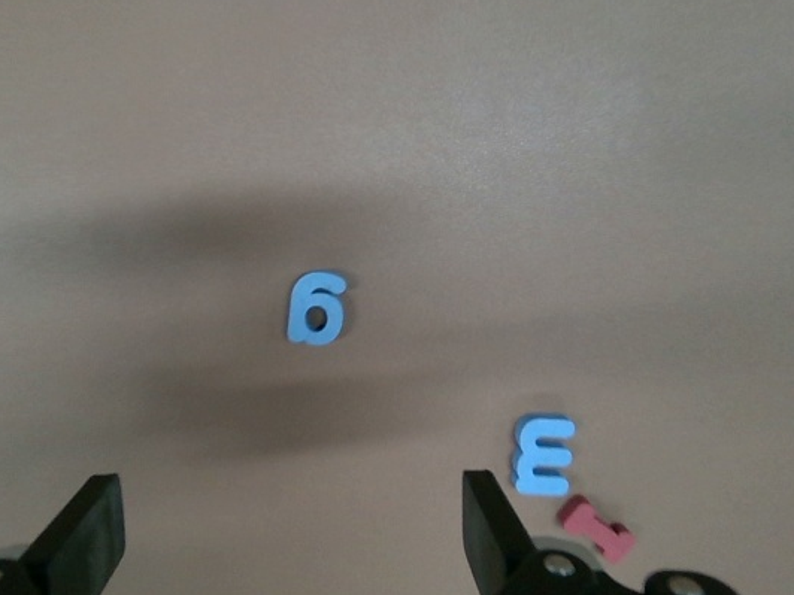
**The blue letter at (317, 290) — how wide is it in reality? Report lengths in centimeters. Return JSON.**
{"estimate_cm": 2.4}

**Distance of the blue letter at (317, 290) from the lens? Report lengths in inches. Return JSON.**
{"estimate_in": 10.2}

